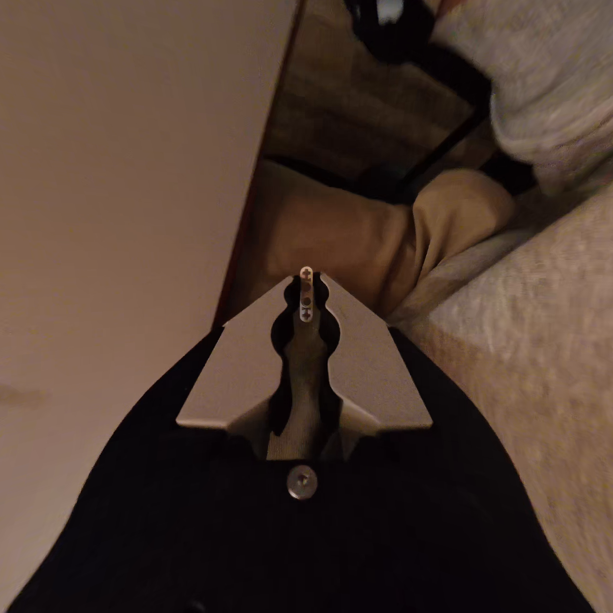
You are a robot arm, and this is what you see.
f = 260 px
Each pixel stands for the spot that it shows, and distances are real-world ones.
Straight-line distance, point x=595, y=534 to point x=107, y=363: 18.1 centimeters.
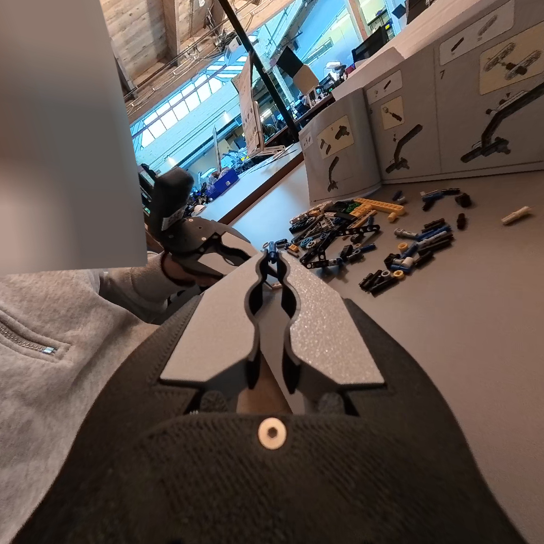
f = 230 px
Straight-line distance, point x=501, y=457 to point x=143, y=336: 34.8 centimeters.
